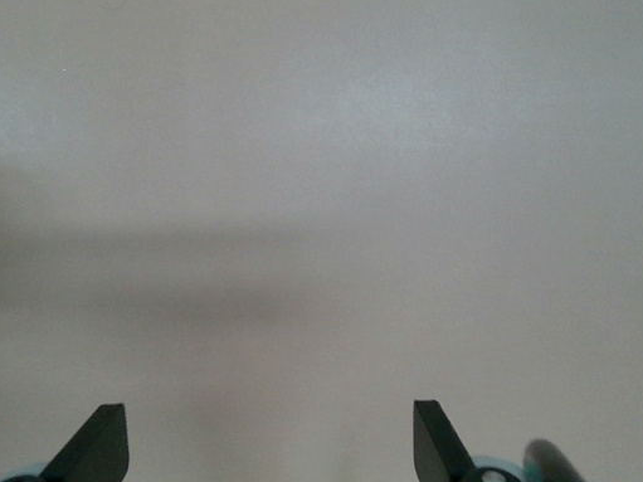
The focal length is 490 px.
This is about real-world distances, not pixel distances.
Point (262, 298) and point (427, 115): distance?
319 mm

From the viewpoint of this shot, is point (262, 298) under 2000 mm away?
yes

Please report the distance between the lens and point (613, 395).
679 mm

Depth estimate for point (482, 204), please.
633 mm

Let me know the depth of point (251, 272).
647 mm

